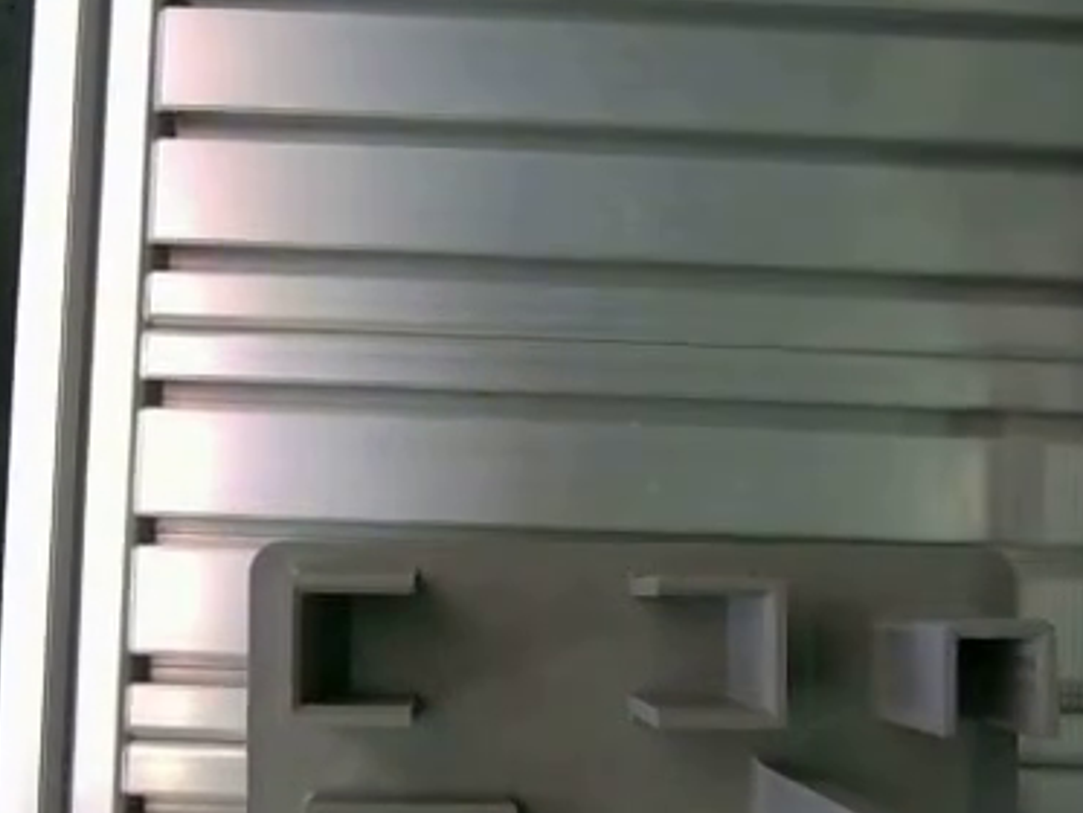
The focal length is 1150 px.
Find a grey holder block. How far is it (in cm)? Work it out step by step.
Pixel: (968, 648)
Opposite edges: (875, 677), (1055, 677)
Size in pixels = 1055 − 875 = 180 px
Real size ≈ 4.6 cm
Depth = focal length × real size / size in pixels = 1150 × 4.6 / 180 = 29.4 cm
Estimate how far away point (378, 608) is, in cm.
32.4
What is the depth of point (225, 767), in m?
0.33
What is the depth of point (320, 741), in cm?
32.1
